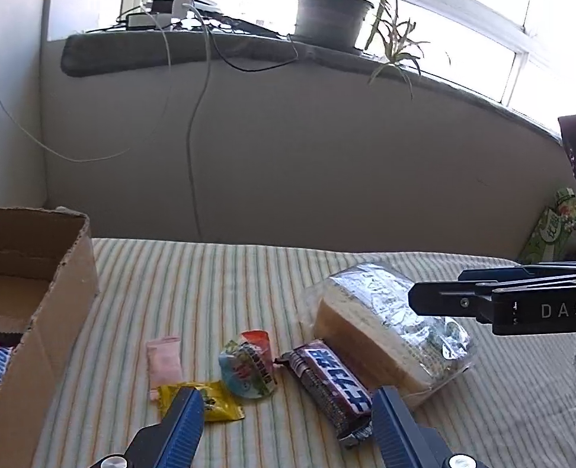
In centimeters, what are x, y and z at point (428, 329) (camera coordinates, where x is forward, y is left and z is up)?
(22.5, -9.5, -6.1)

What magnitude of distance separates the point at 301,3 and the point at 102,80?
1.216ft

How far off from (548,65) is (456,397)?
188.7 centimetres

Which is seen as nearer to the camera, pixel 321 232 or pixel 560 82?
pixel 321 232

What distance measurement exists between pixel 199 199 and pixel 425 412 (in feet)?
1.82

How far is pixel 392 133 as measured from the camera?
66.2 cm

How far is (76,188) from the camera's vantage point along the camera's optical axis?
615mm

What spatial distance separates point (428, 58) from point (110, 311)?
153.5 cm

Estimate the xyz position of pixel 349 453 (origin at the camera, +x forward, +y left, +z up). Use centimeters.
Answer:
(17.7, -3.6, -12.3)

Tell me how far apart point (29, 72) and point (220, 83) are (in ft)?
1.10

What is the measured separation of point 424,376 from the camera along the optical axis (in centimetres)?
19.3

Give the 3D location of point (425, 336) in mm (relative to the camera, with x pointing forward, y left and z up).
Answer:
(217, -90, -64)

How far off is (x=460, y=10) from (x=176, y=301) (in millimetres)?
1609

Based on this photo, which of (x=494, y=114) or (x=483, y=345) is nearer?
(x=483, y=345)

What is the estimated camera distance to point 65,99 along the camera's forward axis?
530mm

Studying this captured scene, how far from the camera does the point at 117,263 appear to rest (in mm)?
283

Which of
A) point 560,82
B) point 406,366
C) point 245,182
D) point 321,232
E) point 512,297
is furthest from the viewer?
point 560,82

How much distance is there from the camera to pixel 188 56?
539 mm

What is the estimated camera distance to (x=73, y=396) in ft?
0.57

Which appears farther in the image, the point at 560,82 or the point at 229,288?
the point at 560,82

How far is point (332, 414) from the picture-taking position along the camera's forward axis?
0.19 metres

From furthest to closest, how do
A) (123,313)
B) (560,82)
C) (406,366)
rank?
(560,82) → (123,313) → (406,366)

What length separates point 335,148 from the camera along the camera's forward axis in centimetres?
65.9
